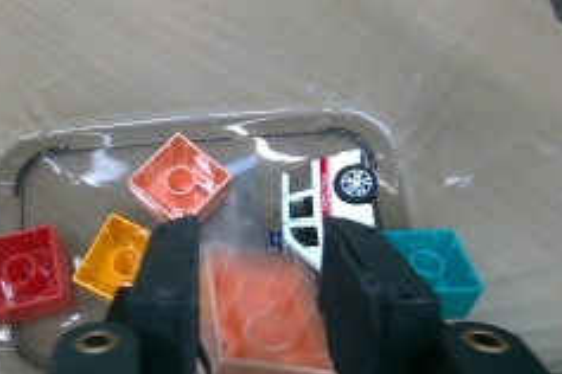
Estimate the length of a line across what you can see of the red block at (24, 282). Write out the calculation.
Physical size ≈ 3.5 cm
Edge pixels: (12, 233), (33, 318)
Size in pixels = √((33 − 12)² + (318 − 233)²) = 88 px
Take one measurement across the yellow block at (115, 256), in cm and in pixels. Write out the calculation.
Physical size ≈ 3.2 cm
Edge pixels: (93, 292), (135, 224)
Size in pixels = √((135 − 93)² + (292 − 224)²) = 80 px
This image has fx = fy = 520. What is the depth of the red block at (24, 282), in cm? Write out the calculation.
Distance = focal length × physical size ÷ size in pixels = 520 × 3.5 ÷ 88 = 20.7 cm
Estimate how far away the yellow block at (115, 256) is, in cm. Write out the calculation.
Distance = focal length × physical size ÷ size in pixels = 520 × 3.2 ÷ 80 = 20.8 cm
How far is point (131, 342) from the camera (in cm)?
7.0
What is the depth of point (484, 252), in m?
0.239
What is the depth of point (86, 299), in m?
0.222
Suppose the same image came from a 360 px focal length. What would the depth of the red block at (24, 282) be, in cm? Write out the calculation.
Distance = focal length × physical size ÷ size in pixels = 360 × 3.5 ÷ 88 = 14.3 cm
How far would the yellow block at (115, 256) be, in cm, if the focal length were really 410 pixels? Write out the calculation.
Distance = focal length × physical size ÷ size in pixels = 410 × 3.2 ÷ 80 = 16.4 cm
